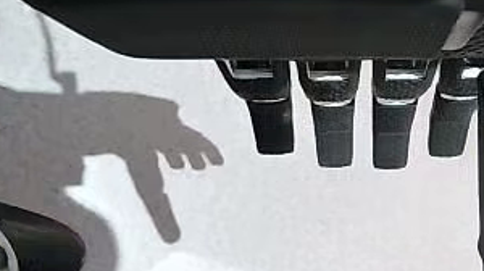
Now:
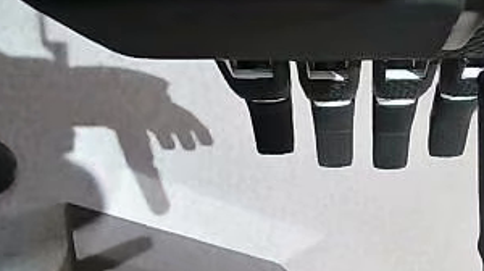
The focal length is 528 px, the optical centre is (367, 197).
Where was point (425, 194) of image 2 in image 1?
[466, 270]
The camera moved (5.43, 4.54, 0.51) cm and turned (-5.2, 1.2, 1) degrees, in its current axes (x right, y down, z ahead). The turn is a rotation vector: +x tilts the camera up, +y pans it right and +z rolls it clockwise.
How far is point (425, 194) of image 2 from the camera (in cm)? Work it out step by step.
In image 1: (466, 270)
Lens distortion: small
With the camera's turn undone = (466, 270) rotated by (5.2, -1.2, -1) degrees = (455, 220)
Disparity in x = 455 - 425 = 30 px
Pixels from centre = 455 - 367 = 88 px
Depth = (focal length * move right - pixels from centre * move ahead) / disparity = (528 * 5.43 - 88 * 0.51) / 30 = (2867.04 - 44.88) / 30 = 2822.16 / 30 = 94.1 cm
